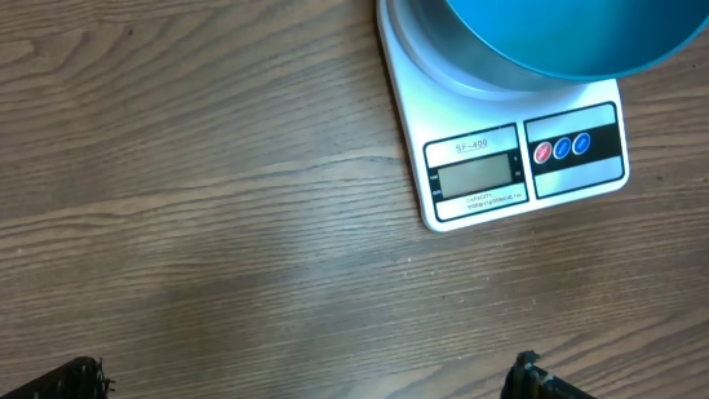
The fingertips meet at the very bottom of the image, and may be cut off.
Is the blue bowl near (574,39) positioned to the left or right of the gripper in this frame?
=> From what I can see, right.
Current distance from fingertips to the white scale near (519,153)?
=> 259 mm in a straight line.
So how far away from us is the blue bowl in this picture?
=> 272 mm.
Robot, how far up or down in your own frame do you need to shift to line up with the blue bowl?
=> 66 mm up in the wrist view.
